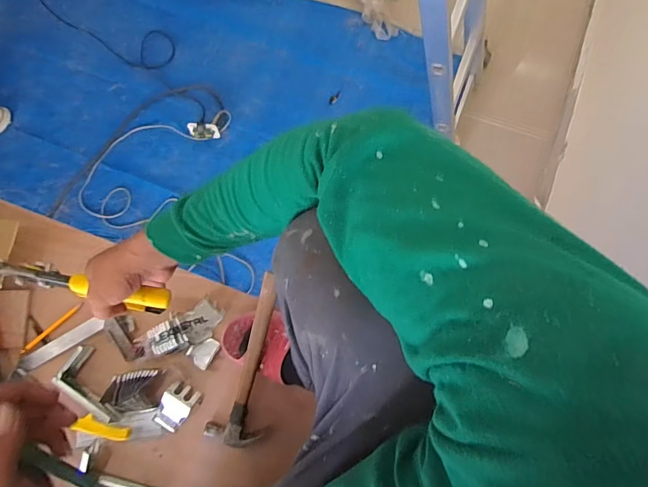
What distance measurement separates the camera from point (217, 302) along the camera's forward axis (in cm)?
81.1

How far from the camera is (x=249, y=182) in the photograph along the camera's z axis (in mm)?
364

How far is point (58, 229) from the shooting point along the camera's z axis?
0.879 m

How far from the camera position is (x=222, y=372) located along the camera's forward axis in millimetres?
791

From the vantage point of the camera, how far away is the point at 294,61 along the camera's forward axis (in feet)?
5.480

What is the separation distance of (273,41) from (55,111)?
91.5 centimetres

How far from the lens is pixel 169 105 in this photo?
1650 millimetres

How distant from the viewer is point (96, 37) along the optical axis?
172.8 cm

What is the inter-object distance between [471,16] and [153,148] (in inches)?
47.35

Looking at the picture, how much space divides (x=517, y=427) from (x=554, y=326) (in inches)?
1.63

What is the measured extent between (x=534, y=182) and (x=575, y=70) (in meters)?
0.498

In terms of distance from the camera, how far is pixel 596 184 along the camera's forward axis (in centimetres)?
123.6

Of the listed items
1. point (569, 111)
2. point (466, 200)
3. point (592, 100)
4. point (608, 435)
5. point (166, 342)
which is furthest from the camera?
point (569, 111)

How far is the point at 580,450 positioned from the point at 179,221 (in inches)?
14.44

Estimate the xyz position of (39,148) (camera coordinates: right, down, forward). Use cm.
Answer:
(-113.4, -37.9, 171.6)

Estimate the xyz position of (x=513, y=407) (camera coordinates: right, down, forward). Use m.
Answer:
(0.072, 0.062, 0.163)

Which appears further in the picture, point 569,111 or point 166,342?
point 569,111

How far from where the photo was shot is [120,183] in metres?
1.653

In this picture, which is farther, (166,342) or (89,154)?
(89,154)

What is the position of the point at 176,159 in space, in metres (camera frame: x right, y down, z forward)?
(-0.566, -0.322, 1.655)

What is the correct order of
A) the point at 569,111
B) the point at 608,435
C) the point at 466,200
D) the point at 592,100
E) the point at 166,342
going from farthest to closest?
1. the point at 569,111
2. the point at 592,100
3. the point at 166,342
4. the point at 466,200
5. the point at 608,435

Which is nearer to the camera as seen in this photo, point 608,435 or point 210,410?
point 608,435

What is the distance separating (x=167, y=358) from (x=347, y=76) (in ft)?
4.339
